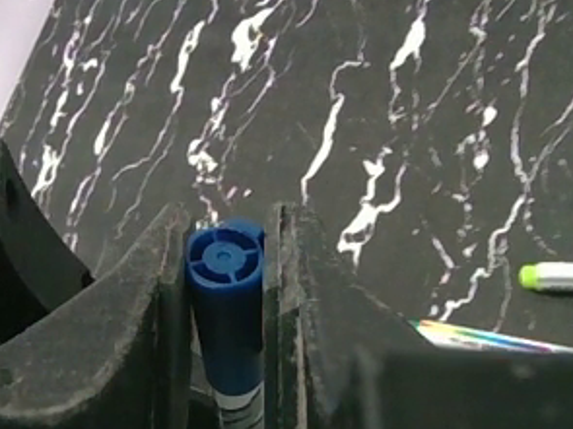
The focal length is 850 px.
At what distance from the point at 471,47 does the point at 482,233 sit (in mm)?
96

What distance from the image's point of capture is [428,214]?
0.38 m

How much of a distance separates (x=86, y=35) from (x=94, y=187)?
14.9cm

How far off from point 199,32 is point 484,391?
1.741 feet

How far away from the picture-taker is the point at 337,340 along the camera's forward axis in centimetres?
8.6

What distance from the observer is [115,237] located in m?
0.52

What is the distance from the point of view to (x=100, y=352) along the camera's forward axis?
83mm

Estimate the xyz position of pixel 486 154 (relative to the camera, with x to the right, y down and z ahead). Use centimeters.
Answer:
(8.8, -2.7, 37.2)

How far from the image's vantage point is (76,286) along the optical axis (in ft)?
0.53

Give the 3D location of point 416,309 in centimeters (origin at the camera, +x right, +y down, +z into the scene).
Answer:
(5.6, 4.0, 36.8)

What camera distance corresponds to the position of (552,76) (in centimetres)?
36.4

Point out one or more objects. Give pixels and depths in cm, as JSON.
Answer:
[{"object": "blue pen cap", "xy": [228, 278], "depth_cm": 12.8}]

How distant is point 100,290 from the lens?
4.05 inches

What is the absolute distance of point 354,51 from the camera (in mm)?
448

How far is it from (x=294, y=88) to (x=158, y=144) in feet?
0.35
